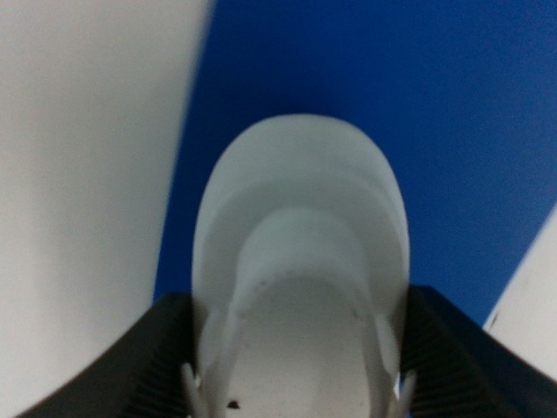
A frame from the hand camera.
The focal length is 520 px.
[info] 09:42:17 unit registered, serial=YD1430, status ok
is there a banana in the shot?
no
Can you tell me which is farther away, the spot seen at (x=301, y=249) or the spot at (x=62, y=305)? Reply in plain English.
Probably the spot at (x=62, y=305).
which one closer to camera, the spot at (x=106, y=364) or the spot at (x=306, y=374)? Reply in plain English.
The nearer one is the spot at (x=106, y=364).
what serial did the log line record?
the log line recorded serial YD1430.
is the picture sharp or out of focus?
out of focus and blurry
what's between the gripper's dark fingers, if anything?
a blurry, pale grey-white object with a rounded end seems to be between them.
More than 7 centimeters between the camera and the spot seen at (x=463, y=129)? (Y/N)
Y.
